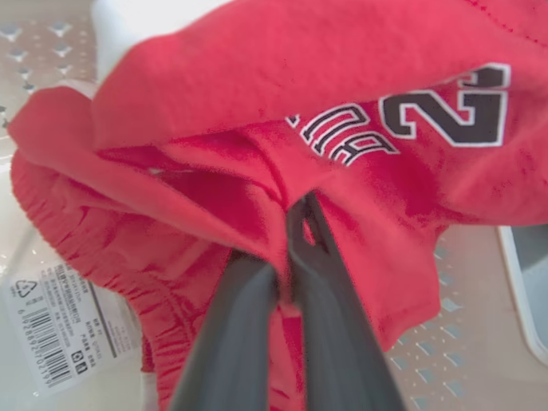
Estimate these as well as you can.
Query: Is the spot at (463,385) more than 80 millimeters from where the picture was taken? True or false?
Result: true
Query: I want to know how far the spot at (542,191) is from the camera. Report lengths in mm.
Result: Somewhere near 102 millimeters.
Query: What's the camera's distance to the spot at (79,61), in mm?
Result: Its depth is about 136 millimeters.
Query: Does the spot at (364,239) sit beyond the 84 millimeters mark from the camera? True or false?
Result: true
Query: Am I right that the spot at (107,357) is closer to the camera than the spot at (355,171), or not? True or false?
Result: false
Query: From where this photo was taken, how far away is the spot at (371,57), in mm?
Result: Looks like 82 millimeters.
